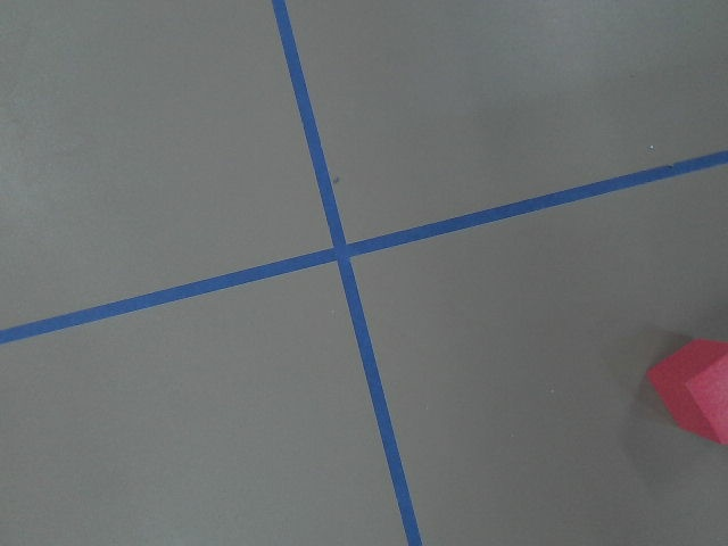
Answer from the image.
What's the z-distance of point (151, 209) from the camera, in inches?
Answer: 15.8 inches.
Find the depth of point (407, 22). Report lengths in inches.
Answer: 16.5 inches.
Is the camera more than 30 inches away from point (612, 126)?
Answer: No.
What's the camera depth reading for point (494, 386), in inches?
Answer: 16.0 inches.
